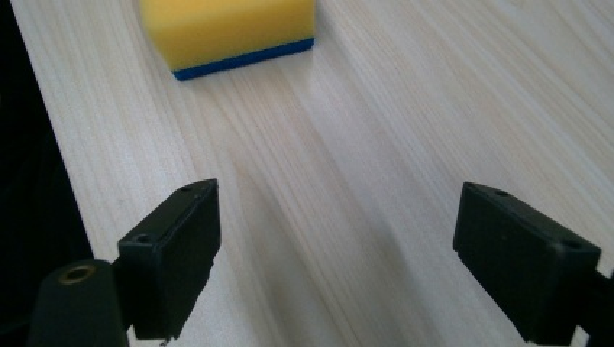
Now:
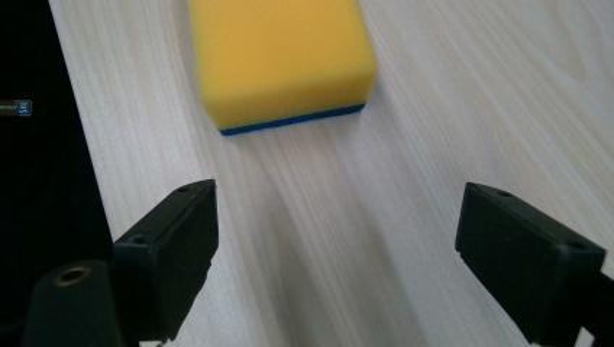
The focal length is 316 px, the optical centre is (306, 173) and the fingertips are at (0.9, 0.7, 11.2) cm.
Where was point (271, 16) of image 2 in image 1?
out of view
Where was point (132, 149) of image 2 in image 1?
[90, 106]
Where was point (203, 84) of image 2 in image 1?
[145, 7]
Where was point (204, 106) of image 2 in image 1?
[151, 39]
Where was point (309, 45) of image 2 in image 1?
out of view
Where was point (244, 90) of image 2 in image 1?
[187, 18]
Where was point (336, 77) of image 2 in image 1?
[276, 2]
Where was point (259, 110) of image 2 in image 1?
[208, 45]
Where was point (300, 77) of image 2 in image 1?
[241, 3]
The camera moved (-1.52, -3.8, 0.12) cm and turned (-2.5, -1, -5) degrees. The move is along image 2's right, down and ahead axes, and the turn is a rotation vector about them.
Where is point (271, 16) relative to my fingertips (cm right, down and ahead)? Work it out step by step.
Match in image 1: out of view, so can't triangulate
Depth by eye ≈ 12.6 cm
Right of the camera = (x - centre x) · depth / focal length = (271 - 306) · 12.6 / 316 = -1.4 cm
Down from the camera = (y - centre y) · depth / focal length = (16 - 173) · 12.6 / 316 = -6.3 cm
Offset = (right, down, depth) - fingertips = (-1.4, -6.3, 12.6) - (0.9, 0.7, 11.2) = (-2.3, -7.0, 1.4) cm
Between the fingers? no
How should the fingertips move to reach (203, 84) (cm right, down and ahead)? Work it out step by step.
Match in image 1: (145, 7)
Lens distortion: small
Corrected for the turn = (145, 7) rotated by (2.5, 1, 5) degrees = (164, -23)
Parallax in y = -23 - 84 = -107 px
Pixels from centre = -23 - 173 = -196 px
Depth = (focal length · move down - pixels from centre · move ahead) / parallax = (316 · (-3.8) - (-196) · 0.12) / (-107) = (-1200.8 - (-23.52)) / (-107) = -1177.28 / (-107) = 11.0 cm
Right of the camera = (x - centre x) · depth / focal length = (203 - 306) · 11.0 / 316 = -3.6 cm
Down from the camera = (y - centre y) · depth / focal length = (84 - 173) · 11.0 / 316 = -3.1 cm
Offset = (right, down, depth) - fingertips = (-3.6, -3.1, 11.0) - (0.9, 0.7, 11.2) = (-4.5, -3.8, -0.2) cm
Between the fingers? no
